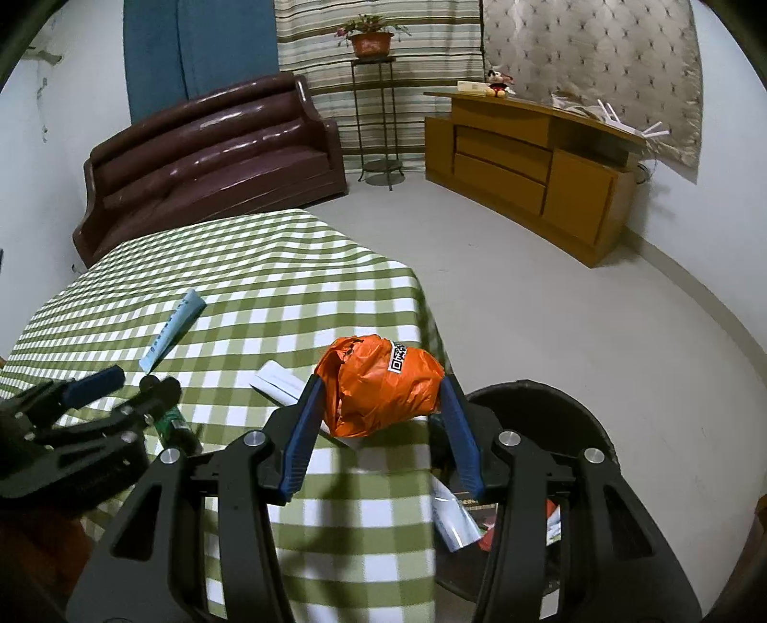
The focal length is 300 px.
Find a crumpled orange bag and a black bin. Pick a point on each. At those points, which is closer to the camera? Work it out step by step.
Crumpled orange bag: at (380, 386), depth ≈ 10.7 cm
Black bin: at (589, 422), depth ≈ 22.9 cm
Depths: 10.7 < 22.9
Answer: crumpled orange bag
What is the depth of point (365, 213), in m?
1.61
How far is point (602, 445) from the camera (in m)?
0.21
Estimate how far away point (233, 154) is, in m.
1.60
